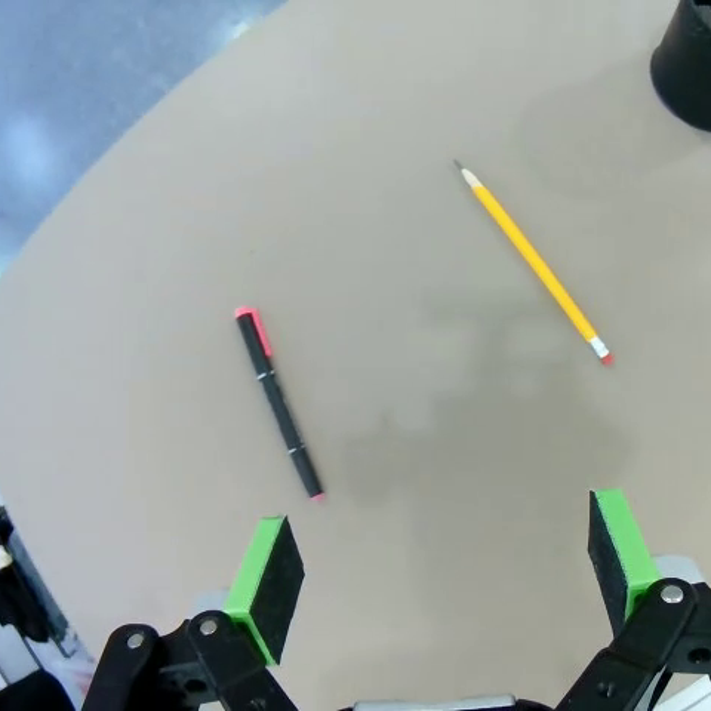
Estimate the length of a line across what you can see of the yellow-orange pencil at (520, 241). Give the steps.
Actual size ≈ 15.5 cm
Edges: (463, 166), (611, 362)
Size in the image = √((611 - 463)² + (362 - 166)²) = 246 px
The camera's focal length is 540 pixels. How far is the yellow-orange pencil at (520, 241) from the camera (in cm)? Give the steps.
Depth = focal length · actual size / size in the image = 540 · 15.5 / 246 = 34.0 cm
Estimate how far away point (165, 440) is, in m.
0.36
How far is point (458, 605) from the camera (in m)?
0.33
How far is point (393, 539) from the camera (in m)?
0.34
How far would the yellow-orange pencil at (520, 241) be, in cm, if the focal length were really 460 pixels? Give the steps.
Depth = focal length · actual size / size in the image = 460 · 15.5 / 246 = 29.0 cm
